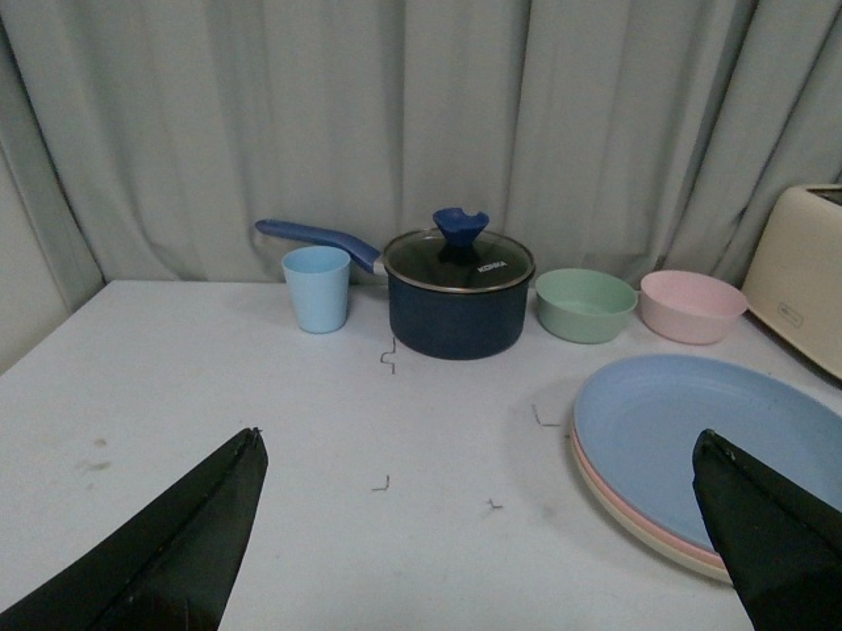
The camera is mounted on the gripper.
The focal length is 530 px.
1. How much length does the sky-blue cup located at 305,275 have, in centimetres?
10.2
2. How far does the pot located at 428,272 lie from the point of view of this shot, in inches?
21.5
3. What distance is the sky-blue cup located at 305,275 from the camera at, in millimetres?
560
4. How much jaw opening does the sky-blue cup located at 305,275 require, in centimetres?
6.4
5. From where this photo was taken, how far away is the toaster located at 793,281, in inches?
23.3
